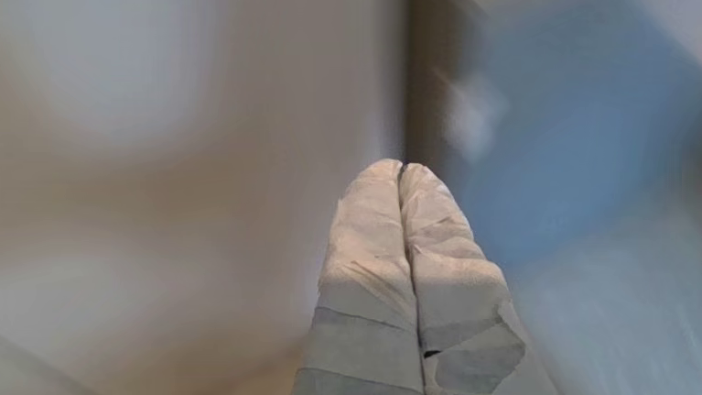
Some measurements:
**Question:** Which is nearer to us in this shot, the surface at column 588, row 368 or the surface at column 353, row 49?
**Answer:** surface at column 353, row 49

**Question:** how far away is the surface at column 12, row 262 from the camera in this shot
(in centimetres)
**Answer:** 57.8

**Question:** Camera distance of the surface at column 639, row 86 in centimetres?
**Answer:** 76.1

**Question:** How far back from the lens is the surface at column 204, row 393 in centimetres?
**Answer:** 111.1

